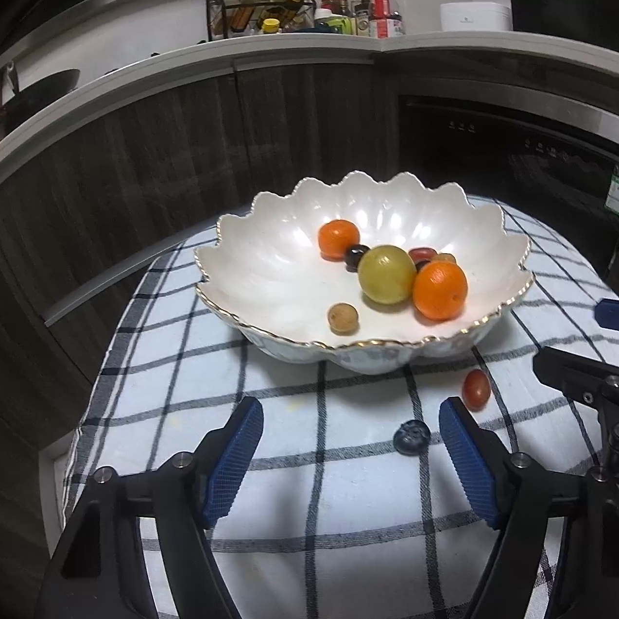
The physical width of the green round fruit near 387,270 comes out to 5 cm.
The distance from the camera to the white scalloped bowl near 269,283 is 28 cm.
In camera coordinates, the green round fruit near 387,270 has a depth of 22 cm.
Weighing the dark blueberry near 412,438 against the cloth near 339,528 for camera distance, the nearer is the cloth.
